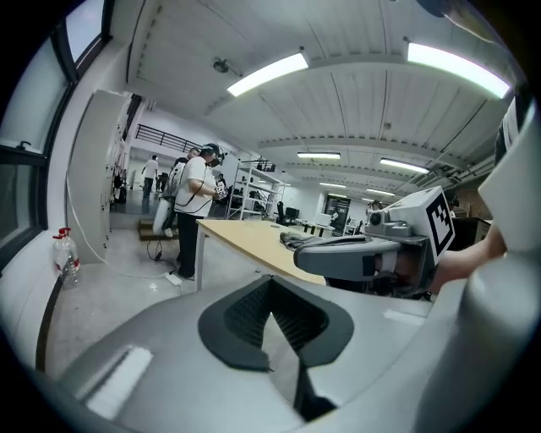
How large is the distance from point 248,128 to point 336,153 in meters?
2.497

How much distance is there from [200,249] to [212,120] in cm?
325.0

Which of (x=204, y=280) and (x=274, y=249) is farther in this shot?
(x=204, y=280)

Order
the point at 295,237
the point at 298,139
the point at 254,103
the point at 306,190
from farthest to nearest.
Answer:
1. the point at 306,190
2. the point at 298,139
3. the point at 254,103
4. the point at 295,237

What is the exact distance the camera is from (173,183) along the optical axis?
120.5 cm

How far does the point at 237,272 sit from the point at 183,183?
1.288 metres

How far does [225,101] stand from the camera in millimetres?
1962

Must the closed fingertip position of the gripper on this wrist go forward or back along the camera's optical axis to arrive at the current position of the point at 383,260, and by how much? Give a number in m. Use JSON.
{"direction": "back", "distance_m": 0.021}

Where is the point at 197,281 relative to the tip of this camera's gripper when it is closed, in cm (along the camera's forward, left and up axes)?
(86.8, 65.7, -55.0)

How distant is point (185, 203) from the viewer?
46.34 inches

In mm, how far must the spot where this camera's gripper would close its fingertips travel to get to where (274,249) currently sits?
629

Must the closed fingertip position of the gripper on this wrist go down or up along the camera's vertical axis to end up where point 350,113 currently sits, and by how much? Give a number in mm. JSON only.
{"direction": "up", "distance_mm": 1886}

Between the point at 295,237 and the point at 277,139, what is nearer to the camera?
the point at 295,237

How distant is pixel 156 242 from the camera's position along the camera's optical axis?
171.5cm

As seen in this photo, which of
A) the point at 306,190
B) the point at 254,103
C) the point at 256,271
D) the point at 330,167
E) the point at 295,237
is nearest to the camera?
the point at 295,237

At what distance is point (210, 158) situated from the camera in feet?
4.350

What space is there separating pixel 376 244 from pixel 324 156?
11.916ft

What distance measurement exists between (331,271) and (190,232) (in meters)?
1.476

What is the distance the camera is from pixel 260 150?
165.23 inches

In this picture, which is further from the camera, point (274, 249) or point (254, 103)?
point (254, 103)

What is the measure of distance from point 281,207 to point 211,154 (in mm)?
3166

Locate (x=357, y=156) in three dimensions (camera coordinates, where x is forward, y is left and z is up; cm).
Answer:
(316.4, -259.4, 172.7)

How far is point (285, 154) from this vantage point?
447.9 centimetres

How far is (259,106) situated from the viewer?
220.0cm

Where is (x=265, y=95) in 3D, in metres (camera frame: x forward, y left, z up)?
(1.847, 0.071, 2.176)

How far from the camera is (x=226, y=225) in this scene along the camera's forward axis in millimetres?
1016

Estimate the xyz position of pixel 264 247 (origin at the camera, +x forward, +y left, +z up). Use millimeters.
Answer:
(725, 32, -194)
